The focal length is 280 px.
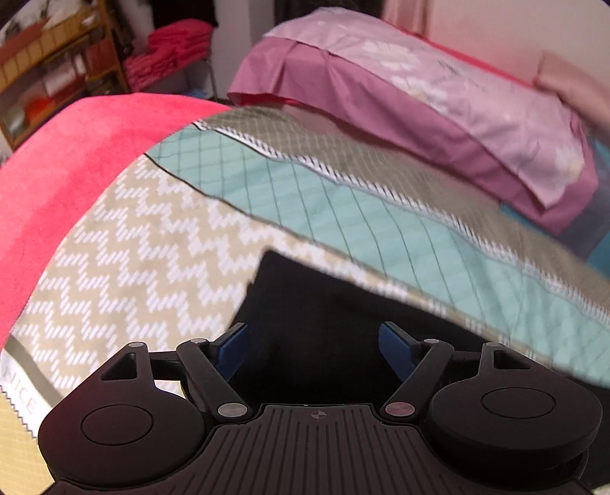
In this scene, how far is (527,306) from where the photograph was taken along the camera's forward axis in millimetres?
227

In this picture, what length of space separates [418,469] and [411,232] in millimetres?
237

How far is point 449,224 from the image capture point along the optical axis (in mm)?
265

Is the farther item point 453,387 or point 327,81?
point 327,81

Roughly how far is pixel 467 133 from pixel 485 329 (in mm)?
536

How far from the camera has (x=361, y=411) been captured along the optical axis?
0.062 m

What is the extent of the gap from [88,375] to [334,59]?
2.608ft

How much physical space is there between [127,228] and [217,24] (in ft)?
5.789

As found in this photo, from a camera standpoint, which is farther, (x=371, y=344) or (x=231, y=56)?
(x=231, y=56)

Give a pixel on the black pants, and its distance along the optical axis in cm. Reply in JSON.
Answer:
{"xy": [324, 305], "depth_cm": 22.5}

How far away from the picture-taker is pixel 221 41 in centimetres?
133.2

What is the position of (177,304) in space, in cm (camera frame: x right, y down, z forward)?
(-12.5, 4.2, 23.5)

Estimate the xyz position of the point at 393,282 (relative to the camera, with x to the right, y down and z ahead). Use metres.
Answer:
(0.069, 0.022, 0.243)

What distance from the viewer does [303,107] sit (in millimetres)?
722

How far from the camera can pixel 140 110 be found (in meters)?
0.323

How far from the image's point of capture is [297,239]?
0.260m

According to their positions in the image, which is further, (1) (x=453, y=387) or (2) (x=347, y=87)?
(2) (x=347, y=87)

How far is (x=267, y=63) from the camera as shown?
66.8cm
